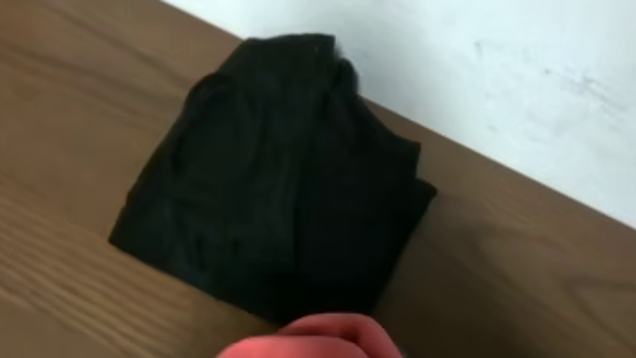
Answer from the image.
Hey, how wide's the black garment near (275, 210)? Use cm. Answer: 23.2
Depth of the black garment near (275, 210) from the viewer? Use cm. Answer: 49.4
